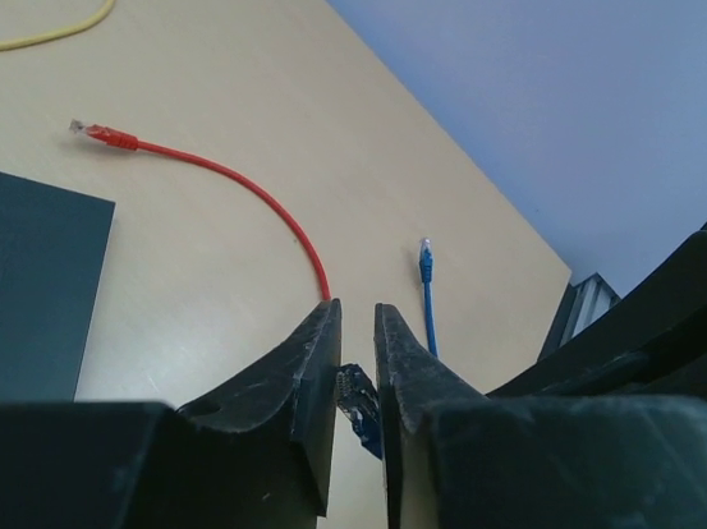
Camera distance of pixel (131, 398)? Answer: 0.29m
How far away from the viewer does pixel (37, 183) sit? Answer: 0.30m
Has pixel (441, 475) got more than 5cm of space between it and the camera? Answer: no
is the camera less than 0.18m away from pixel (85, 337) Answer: no
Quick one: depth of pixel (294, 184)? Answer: 0.46m
